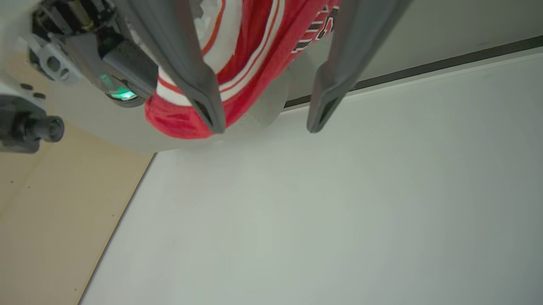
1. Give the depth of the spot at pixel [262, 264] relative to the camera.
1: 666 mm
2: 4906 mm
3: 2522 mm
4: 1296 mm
1
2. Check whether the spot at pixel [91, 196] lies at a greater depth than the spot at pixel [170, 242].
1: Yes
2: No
1
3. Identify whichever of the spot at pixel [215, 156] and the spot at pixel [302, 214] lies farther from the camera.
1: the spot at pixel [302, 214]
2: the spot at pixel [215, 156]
2
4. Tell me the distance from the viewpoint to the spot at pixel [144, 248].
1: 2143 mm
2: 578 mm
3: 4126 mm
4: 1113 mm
4
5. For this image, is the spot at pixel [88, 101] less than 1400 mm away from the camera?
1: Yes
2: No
1
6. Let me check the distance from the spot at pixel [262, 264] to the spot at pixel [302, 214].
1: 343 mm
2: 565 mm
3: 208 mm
3
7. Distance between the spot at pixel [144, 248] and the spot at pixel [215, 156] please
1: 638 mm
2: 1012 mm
1
